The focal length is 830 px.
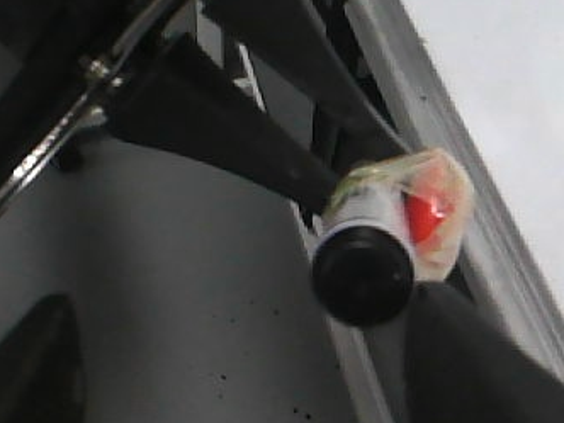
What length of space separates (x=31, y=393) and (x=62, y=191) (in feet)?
4.30

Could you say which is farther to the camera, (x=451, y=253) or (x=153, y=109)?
(x=153, y=109)

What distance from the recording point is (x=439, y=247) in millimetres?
168

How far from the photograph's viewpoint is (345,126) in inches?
8.07

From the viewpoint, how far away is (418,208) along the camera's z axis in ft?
0.55

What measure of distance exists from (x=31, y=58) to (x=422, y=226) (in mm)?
100

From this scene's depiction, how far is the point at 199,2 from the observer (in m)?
0.18

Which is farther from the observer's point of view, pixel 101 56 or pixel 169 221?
pixel 169 221

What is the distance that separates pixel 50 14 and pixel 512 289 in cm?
17.0

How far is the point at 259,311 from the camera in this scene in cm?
123.7

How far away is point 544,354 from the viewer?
26.4cm

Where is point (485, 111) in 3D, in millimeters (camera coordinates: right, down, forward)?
(72, -36, 297)

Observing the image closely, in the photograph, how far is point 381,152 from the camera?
205 mm

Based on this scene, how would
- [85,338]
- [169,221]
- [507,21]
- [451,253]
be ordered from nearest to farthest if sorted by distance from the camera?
1. [451,253]
2. [507,21]
3. [85,338]
4. [169,221]

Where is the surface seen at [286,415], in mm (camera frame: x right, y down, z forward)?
(5, 271, 1157)

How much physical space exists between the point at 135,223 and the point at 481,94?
1.07 m

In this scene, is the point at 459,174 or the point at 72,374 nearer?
the point at 72,374

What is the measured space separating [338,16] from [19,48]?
20.5 centimetres

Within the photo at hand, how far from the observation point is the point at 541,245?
0.898 feet

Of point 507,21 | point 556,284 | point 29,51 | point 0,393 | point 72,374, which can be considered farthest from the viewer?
point 507,21

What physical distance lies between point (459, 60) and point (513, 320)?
98mm

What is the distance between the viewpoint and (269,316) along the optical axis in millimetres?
1232

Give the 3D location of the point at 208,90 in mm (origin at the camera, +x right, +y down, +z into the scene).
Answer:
(-18, -29, 201)
